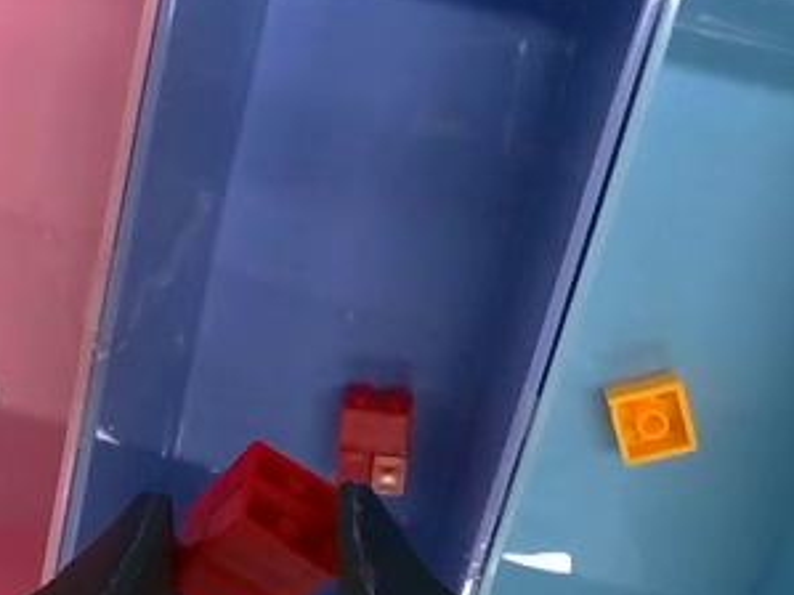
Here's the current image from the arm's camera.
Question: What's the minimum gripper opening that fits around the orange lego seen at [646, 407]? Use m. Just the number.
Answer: 0.016

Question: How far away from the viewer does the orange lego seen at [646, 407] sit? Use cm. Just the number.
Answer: 22.7

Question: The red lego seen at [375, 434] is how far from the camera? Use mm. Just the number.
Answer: 232

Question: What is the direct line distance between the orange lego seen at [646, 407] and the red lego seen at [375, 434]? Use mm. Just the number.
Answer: 59

